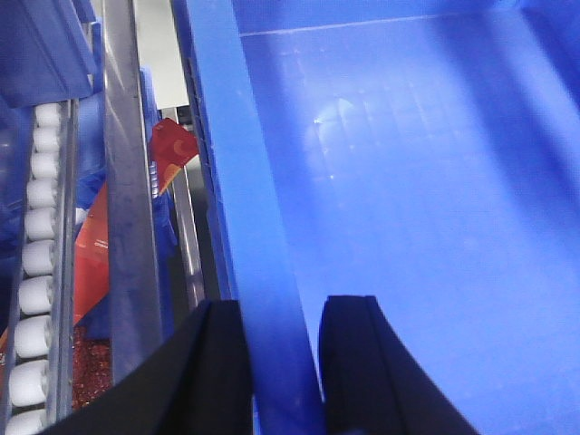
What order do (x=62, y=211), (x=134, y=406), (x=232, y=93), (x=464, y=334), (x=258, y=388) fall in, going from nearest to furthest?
(x=134, y=406) < (x=258, y=388) < (x=232, y=93) < (x=464, y=334) < (x=62, y=211)

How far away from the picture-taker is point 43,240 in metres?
0.42

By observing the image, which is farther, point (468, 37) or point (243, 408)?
point (468, 37)

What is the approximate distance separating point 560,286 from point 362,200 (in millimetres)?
137

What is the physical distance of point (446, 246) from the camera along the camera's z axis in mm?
294

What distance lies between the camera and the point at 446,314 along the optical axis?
0.28m

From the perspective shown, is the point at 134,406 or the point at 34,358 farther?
the point at 34,358

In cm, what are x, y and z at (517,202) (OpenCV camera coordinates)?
(16.5, 0.4, 31.2)

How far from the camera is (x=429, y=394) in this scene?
74 millimetres

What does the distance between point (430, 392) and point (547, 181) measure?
300 mm

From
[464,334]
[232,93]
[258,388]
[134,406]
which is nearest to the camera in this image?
[134,406]

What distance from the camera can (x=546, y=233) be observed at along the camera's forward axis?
305 millimetres

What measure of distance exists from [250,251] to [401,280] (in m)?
0.17

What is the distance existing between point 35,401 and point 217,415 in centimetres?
32.8

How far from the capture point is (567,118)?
1.133ft

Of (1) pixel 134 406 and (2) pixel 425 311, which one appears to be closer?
(1) pixel 134 406

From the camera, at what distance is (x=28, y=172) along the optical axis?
45.8cm

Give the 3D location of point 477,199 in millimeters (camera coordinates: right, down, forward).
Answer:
(136, 2, 310)

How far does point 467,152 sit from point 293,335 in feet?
0.86

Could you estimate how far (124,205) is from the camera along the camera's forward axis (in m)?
0.40

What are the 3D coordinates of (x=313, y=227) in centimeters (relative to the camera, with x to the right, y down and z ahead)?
(2.2, 1.9, 28.8)

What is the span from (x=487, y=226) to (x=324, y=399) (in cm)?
25.2

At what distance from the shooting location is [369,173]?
1.011 feet
